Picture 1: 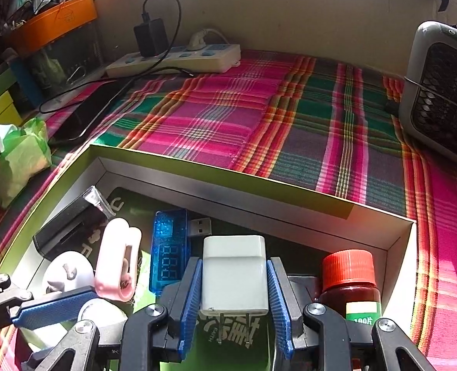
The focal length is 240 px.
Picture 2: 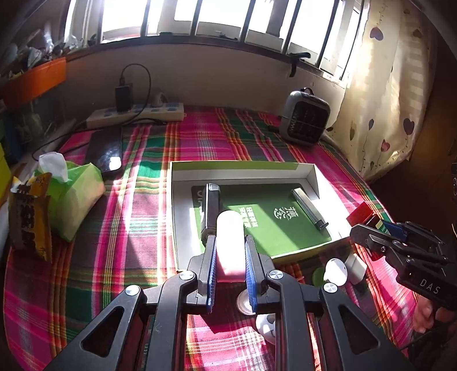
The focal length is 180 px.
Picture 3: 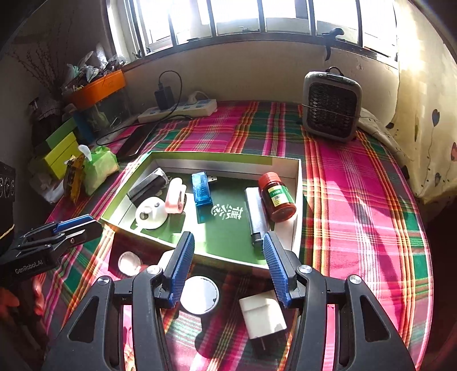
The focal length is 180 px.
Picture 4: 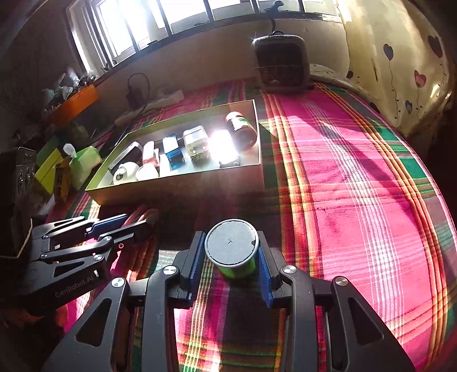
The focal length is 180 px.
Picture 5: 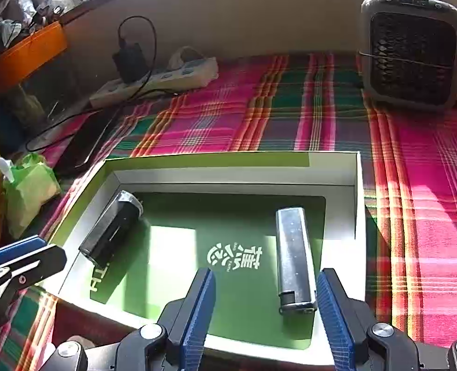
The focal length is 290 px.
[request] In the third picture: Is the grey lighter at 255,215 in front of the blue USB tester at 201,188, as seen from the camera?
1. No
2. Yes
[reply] 2
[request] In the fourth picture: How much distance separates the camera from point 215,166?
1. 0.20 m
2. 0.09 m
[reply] 1
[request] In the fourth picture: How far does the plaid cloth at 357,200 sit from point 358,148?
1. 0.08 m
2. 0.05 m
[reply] 1
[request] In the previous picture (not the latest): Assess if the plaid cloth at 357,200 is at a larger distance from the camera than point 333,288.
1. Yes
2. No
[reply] 1
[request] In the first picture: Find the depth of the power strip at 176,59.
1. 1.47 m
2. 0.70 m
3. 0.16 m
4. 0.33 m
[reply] 4
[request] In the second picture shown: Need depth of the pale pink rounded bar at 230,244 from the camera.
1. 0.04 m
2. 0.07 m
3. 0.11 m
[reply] 3
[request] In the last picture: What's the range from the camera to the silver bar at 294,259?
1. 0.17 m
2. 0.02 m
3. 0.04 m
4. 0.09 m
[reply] 1
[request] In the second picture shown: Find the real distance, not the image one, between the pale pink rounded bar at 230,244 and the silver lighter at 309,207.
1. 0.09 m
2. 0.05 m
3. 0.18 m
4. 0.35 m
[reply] 3
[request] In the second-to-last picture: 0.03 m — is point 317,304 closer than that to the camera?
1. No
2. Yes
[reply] 1
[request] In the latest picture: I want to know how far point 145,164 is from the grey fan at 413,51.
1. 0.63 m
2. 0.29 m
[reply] 2
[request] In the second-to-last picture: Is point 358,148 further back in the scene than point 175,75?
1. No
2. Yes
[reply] 1
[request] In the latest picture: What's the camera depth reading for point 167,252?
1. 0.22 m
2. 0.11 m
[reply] 1
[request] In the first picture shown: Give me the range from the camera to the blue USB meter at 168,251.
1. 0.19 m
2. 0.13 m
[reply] 2
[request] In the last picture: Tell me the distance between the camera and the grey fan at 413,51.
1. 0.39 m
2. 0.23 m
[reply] 2
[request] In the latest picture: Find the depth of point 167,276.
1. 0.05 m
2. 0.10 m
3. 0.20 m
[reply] 3
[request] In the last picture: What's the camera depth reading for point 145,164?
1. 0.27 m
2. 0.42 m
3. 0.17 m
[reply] 1
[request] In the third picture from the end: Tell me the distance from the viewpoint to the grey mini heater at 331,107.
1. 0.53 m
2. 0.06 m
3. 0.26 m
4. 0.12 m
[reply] 3
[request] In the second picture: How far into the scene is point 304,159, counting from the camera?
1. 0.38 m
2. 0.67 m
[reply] 1
